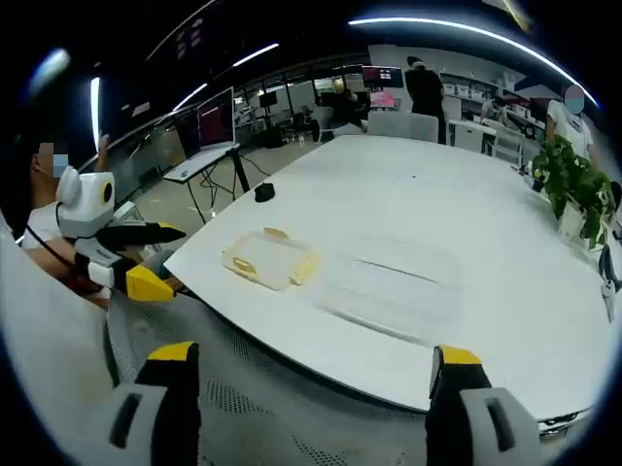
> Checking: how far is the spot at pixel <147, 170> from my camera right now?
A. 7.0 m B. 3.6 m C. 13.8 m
B.
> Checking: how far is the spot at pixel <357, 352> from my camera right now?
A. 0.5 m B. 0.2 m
B.
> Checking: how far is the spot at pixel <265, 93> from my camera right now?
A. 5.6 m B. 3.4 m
B.
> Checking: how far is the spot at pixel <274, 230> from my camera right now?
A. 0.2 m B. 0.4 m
B.
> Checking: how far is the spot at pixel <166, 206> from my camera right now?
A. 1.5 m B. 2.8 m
B.
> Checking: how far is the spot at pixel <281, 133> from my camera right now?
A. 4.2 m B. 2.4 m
A.
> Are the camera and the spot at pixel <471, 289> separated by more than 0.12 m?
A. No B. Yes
B.
